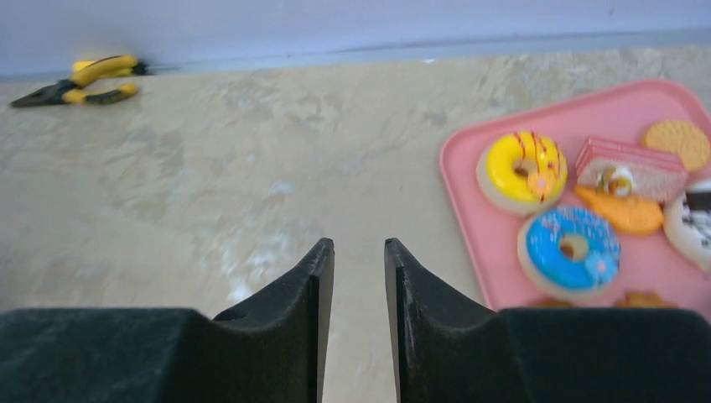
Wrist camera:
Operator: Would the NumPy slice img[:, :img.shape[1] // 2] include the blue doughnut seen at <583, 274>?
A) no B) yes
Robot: A)
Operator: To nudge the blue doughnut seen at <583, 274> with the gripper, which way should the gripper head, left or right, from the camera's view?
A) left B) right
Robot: B)
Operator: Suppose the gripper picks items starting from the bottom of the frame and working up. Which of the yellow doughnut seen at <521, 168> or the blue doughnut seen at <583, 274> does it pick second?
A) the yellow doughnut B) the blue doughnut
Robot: A)
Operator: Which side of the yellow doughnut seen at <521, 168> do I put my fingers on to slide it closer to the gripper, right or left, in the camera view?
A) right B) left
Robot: A)
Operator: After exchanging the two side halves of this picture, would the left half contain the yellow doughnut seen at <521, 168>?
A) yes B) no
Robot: A)
